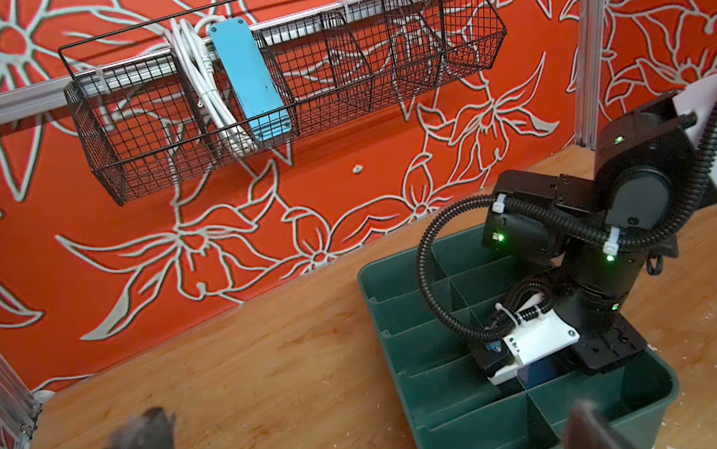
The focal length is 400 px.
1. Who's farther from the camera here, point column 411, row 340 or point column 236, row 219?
Of point column 411, row 340 and point column 236, row 219, the one with the larger depth is point column 236, row 219.
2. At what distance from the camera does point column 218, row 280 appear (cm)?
Point column 218, row 280 appears at a camera distance of 71.0 cm.
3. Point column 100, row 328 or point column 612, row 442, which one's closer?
Between point column 612, row 442 and point column 100, row 328, the one more in the foreground is point column 612, row 442.
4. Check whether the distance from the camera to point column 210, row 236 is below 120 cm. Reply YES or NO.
YES.
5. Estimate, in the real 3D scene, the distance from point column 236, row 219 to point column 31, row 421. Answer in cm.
Point column 31, row 421 lies at a distance from point column 236, row 219 of about 41.3 cm.
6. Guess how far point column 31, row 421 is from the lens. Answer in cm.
Along the camera's viewing axis, point column 31, row 421 is 63.5 cm out.
